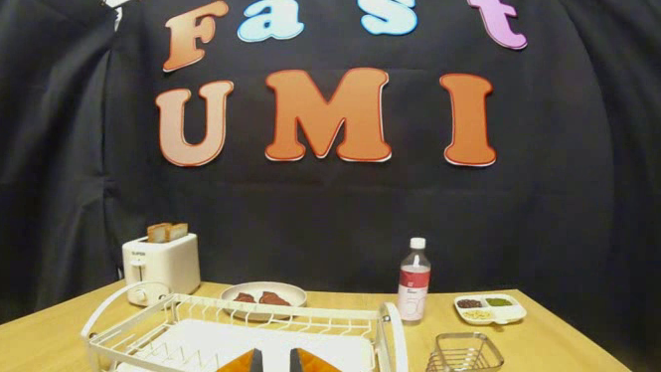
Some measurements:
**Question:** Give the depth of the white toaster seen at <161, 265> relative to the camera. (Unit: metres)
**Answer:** About 0.577 m from the camera.

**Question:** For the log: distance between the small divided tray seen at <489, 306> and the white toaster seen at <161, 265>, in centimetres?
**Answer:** 69.5 cm

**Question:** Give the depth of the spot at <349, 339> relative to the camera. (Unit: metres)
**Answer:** Depth: 0.491 m.

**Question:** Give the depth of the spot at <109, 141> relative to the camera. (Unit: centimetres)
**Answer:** Its depth is about 94.4 cm.

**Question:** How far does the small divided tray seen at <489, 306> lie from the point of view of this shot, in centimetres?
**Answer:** Approximately 58.7 cm.

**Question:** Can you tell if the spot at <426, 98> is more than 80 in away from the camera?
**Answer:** Nope

